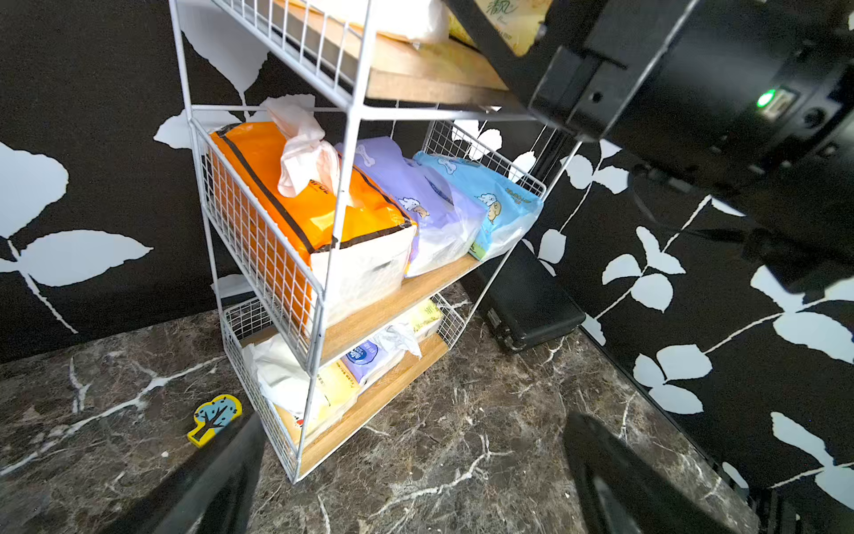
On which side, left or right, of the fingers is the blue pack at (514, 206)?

right

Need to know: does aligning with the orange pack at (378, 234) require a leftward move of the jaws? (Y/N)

Y

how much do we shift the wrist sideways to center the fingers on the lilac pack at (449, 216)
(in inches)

right 1.0

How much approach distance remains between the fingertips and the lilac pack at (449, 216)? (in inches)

7.6

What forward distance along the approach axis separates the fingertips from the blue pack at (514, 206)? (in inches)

10.0

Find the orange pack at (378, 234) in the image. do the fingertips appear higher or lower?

lower

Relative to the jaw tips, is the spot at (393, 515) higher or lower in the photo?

lower

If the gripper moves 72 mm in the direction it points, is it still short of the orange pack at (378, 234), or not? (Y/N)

Y

